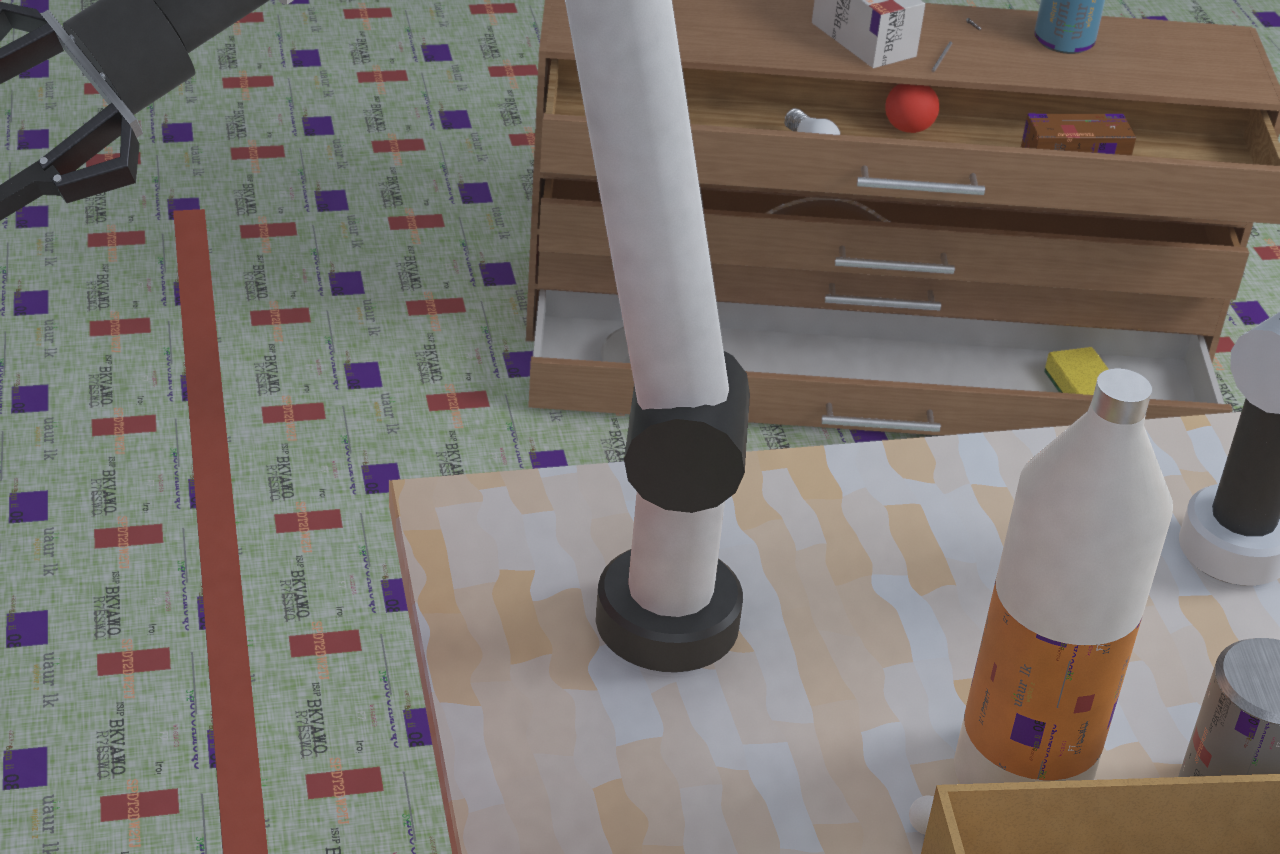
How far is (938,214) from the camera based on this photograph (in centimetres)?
282.7

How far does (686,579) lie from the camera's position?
1.398m

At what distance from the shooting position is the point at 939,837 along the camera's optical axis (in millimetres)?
1258

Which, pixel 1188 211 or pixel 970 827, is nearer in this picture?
pixel 970 827

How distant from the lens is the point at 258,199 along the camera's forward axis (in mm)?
3070

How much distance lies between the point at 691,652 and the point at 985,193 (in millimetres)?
1252

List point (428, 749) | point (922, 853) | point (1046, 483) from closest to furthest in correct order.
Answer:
1. point (1046, 483)
2. point (922, 853)
3. point (428, 749)

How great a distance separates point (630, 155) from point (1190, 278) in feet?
5.424

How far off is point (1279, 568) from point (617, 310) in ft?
4.753

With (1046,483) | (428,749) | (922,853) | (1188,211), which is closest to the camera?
(1046,483)

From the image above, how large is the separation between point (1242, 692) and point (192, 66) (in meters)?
0.736

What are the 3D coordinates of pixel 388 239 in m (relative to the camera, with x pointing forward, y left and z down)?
(3.014, 0.351, -0.262)

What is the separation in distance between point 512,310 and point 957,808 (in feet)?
5.621

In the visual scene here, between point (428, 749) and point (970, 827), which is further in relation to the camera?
point (428, 749)

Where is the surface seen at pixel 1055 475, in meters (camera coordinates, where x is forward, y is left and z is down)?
(1.209, -0.233, 0.027)

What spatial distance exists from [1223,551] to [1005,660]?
1.010 ft

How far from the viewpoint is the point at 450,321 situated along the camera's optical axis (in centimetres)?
287.2

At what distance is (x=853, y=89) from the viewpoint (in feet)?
8.771

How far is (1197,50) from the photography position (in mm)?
2700

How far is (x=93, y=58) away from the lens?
4.203ft

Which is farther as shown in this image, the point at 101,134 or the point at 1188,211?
the point at 1188,211

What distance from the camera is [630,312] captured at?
1.279m

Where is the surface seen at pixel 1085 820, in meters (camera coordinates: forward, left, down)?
(1.290, -0.266, 0.235)
